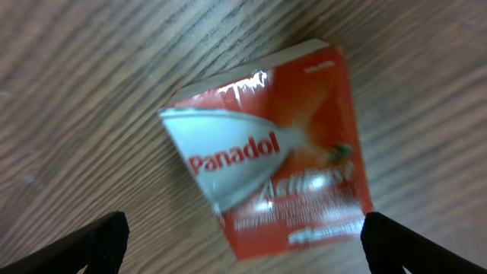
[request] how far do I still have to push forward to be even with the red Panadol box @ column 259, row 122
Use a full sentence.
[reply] The along-axis distance from the fingertips to the red Panadol box @ column 259, row 122 works out to 1.6 cm.
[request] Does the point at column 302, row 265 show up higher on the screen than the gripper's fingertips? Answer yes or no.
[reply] No.
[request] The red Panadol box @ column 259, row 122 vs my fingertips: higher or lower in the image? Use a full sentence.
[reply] In the image, the red Panadol box @ column 259, row 122 appears higher than the fingertips.
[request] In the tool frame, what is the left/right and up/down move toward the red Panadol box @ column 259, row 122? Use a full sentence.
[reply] It's 0.7 cm to the right and 3.7 cm up in the gripper's frame.
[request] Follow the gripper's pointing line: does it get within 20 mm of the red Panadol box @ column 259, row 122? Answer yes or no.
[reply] no
